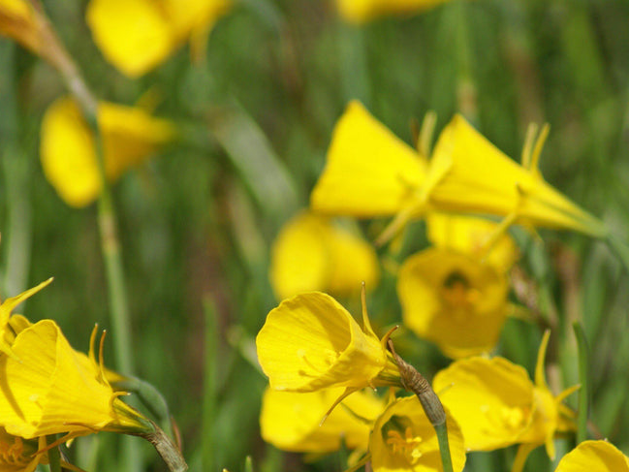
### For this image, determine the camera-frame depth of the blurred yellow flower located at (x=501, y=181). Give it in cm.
The depth is 38 centimetres.

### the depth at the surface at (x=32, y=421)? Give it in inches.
The surface at (x=32, y=421) sits about 12 inches away.

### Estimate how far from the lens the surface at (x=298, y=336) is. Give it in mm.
It's 302 millimetres away.

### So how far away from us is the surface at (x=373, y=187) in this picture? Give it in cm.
Looks like 41 centimetres.

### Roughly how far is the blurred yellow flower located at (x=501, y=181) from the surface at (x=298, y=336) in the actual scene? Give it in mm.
It comes to 111 millimetres.

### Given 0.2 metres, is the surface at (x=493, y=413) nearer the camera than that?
No.

